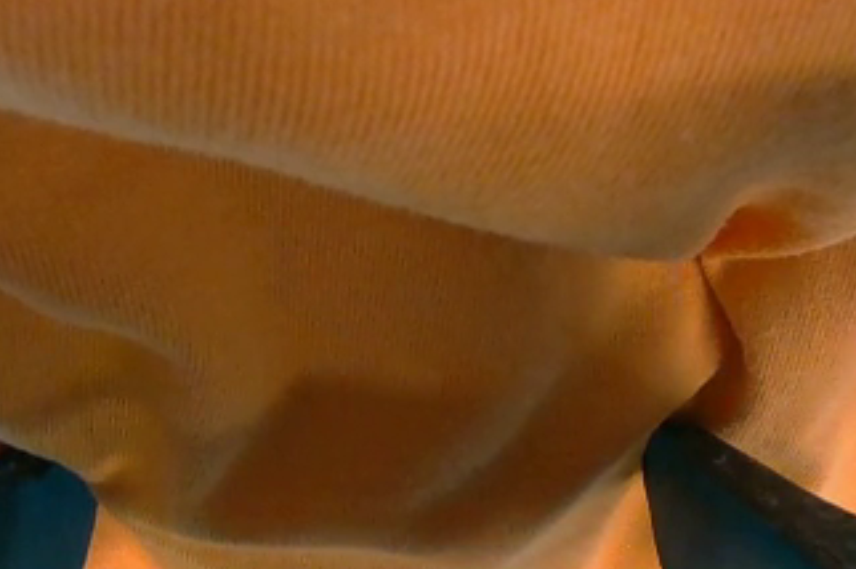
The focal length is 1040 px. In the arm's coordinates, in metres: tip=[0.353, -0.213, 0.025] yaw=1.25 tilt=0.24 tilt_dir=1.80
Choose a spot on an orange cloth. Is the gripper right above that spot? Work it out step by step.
Orange cloth: at (299, 99)
Spot straight below the gripper: (362, 439)
Offset right in the picture ~ -0.008 m
Offset up in the picture ~ 0.076 m
Picture right, in the arm's axes = (cos(yaw), sin(yaw)) = (cos(1.25), sin(1.25)) = (0.315, 0.949)
Picture up, in the arm's axes = (-sin(yaw), cos(yaw)) = (-0.949, 0.315)
Move = offset right * picture right + offset up * picture up = -0.008 * (0.315, 0.949) + 0.076 * (-0.949, 0.315) = (-0.075, 0.016) m
Target = tip + move = (0.353, -0.213) + (-0.075, 0.016) = (0.278, -0.197) m
Distance to move = sqrt((-0.075)**2 + 0.016**2) = 0.077 m
Lined up (within 0.02 m)? 0.077 >= 0.02, so no
